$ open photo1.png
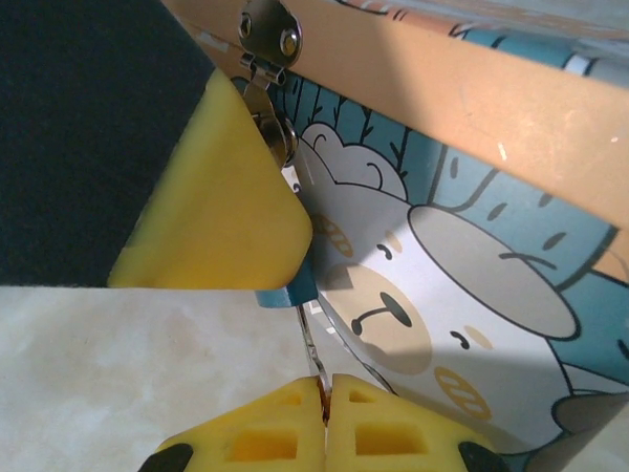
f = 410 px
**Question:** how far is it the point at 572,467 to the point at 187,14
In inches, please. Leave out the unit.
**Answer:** 6.9

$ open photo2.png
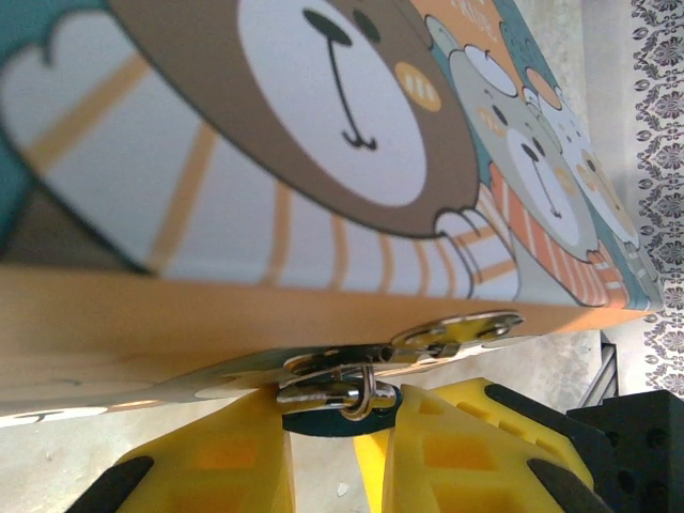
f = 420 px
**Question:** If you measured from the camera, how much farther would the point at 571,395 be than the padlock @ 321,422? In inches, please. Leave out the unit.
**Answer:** 14.7

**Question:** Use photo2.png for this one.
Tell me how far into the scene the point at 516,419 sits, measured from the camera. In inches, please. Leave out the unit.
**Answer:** 4.9

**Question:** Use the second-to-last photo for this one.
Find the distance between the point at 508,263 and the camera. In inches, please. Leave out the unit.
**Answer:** 2.4

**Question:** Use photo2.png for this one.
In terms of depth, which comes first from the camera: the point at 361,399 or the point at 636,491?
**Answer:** point at 361,399

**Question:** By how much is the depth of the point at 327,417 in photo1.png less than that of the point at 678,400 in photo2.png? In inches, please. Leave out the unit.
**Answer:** 2.4

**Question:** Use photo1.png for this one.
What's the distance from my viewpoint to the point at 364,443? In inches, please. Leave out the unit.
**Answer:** 2.8

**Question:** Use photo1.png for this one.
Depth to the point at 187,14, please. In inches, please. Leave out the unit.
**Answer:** 4.2

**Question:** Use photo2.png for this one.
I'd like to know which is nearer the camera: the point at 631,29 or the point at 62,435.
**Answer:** point at 62,435

